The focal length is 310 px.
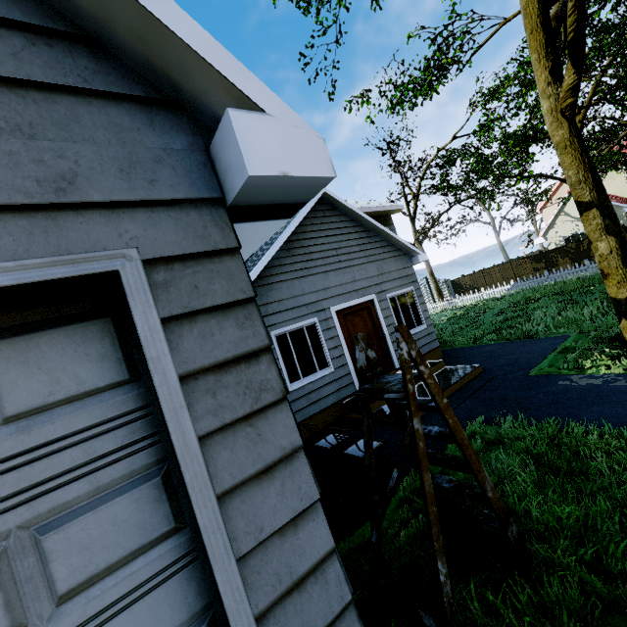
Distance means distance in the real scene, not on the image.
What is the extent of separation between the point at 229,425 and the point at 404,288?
9.18 m

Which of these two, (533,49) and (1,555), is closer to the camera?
(1,555)

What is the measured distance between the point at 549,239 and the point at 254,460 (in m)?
39.0

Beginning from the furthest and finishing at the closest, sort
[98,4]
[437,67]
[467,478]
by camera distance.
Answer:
[437,67]
[467,478]
[98,4]

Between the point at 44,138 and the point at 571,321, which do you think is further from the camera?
the point at 571,321

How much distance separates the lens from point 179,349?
1280mm

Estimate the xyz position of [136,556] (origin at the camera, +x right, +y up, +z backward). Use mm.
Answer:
(-665, -916, -1180)

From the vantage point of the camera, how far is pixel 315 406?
7312 millimetres

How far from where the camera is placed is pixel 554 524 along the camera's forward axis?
2770mm

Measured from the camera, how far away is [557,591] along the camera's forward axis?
2318 mm

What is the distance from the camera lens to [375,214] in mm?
14039

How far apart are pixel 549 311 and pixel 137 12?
14614 mm

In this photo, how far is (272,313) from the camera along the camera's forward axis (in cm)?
718

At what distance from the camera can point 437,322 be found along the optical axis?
18.5 metres

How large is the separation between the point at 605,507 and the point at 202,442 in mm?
3676

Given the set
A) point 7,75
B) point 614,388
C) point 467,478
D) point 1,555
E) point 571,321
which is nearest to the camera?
point 1,555

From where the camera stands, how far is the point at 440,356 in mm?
10203

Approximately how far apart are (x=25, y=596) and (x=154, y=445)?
0.54 m

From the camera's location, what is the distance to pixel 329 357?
778cm

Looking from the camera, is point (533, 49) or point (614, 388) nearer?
point (614, 388)

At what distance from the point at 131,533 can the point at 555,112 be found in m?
8.73

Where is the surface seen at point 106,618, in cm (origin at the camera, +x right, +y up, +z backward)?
(-73, -107, -110)

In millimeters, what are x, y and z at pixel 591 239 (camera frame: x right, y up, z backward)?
(5589, 1488, -6309)
